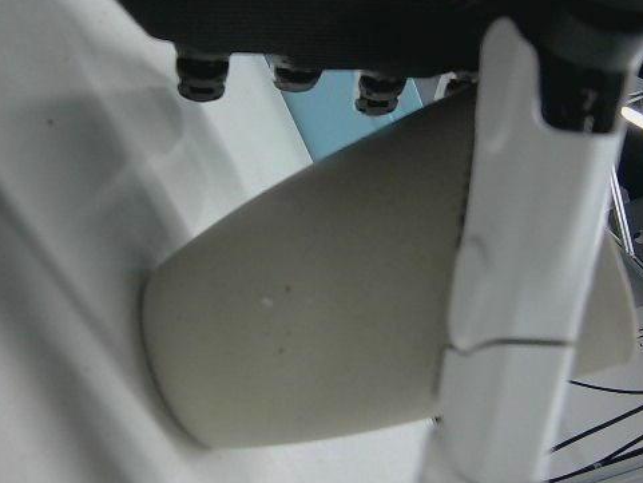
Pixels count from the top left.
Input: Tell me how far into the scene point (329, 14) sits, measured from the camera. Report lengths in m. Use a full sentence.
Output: The estimated depth of point (329, 14) from the camera is 0.081 metres.
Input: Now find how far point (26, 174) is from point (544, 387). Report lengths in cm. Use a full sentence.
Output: Measured in 3D, the distance from point (544, 387) to point (26, 174) is 11.1 centimetres.
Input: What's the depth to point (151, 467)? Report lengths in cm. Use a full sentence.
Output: The z-distance from the camera to point (151, 467) is 13.8 centimetres.
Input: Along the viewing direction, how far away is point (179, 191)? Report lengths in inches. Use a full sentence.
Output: From the viewpoint of this photo, point (179, 191) is 8.6 inches away.
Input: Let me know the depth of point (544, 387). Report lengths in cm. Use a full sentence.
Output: The camera is separated from point (544, 387) by 8.9 centimetres.
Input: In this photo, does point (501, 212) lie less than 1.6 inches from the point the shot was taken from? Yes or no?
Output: no
